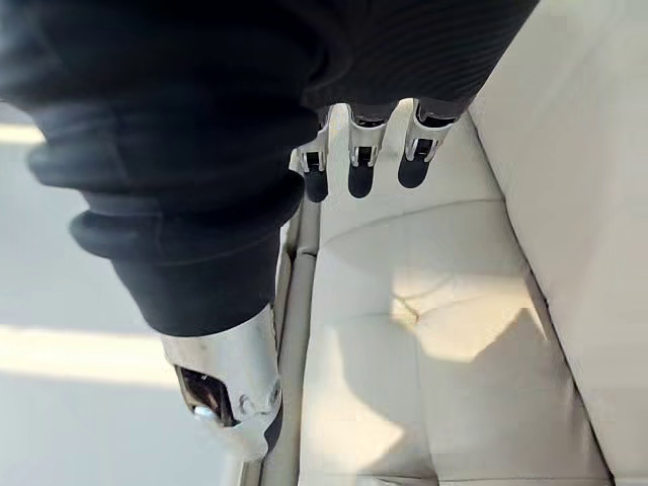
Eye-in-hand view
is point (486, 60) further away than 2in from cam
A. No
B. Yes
B
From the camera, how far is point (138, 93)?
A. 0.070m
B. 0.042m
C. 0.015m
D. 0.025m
B
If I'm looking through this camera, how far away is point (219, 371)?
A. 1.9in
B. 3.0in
B
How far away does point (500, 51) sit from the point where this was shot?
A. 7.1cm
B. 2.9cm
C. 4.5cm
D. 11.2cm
A
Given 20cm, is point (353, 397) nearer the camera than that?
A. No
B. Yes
A
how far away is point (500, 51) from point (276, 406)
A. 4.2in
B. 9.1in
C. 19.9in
A
